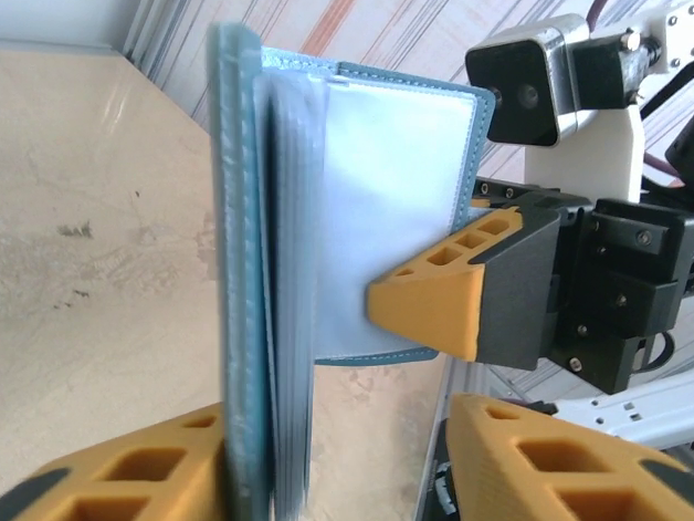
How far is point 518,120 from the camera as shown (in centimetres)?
17.3

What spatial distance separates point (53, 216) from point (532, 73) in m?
0.426

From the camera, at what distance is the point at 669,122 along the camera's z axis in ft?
1.638

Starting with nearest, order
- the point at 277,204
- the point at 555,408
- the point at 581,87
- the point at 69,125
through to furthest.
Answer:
the point at 277,204
the point at 581,87
the point at 555,408
the point at 69,125

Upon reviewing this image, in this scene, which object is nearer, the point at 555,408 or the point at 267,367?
the point at 267,367

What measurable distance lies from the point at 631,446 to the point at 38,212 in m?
0.473

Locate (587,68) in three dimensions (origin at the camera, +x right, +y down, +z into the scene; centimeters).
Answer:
(8.3, -6.7, 14.8)

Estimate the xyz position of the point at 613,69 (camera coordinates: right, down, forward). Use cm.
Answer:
(9.0, -6.5, 14.4)

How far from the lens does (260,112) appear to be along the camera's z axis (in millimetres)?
57

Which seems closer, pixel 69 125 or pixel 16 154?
pixel 16 154

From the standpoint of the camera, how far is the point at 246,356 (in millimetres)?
63

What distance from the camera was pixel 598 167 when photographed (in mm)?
171

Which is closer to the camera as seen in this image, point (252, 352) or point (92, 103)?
point (252, 352)

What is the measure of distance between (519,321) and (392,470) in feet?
1.202

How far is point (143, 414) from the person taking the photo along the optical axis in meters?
0.335

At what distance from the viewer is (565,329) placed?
171 mm

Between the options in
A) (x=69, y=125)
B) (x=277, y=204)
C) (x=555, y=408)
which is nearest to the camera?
(x=277, y=204)

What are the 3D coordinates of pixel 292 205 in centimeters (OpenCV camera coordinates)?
(-0.8, -0.8, 6.2)

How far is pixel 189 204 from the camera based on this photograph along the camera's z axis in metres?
0.541

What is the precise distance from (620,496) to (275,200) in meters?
0.062

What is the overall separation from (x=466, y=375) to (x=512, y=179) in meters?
0.310

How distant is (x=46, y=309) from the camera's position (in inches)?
13.45

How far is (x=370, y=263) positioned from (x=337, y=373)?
1.237 ft
